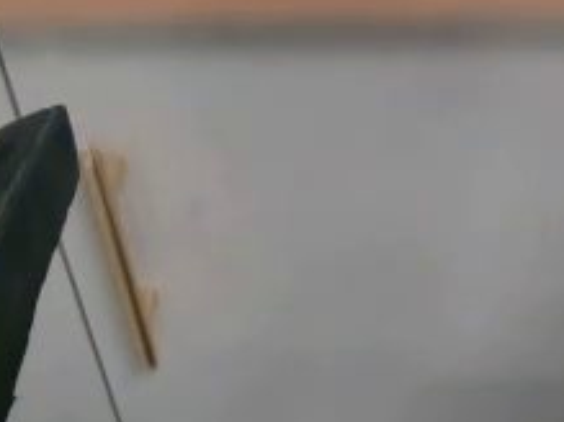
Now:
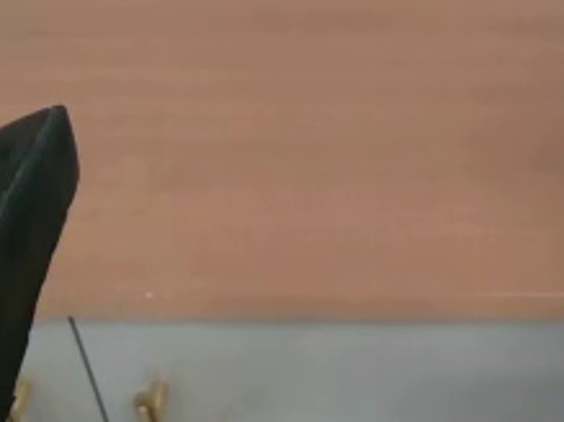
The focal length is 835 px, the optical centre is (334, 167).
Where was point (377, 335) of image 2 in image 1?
[392, 38]
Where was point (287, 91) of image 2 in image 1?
out of view
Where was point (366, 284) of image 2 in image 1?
out of view
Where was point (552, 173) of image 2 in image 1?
out of view
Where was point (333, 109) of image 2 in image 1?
out of view
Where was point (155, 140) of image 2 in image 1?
out of view
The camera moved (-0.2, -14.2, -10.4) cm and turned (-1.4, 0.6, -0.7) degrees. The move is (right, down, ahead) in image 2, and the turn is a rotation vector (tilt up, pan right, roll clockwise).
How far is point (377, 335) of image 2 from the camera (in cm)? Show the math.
In image 1: (392, 38)
Lens distortion: small
Corrected for the turn = (392, 38) rotated by (1.4, -0.6, 0.7) degrees = (385, 18)
Disparity in y = 18 - 335 = -317 px
Pixels from centre = 18 - 167 = -149 px
Depth = (focal length * move down - pixels from centre * move ahead) / disparity = (835 * (-14.2) - (-149) * (-10.4)) / (-317) = (-11857 - 1549.6) / (-317) = -13406.6 / (-317) = 42.3 cm
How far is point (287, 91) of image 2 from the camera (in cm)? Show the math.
In image 1: out of view, so can't triangulate
Depth by eye ≈ 54.2 cm
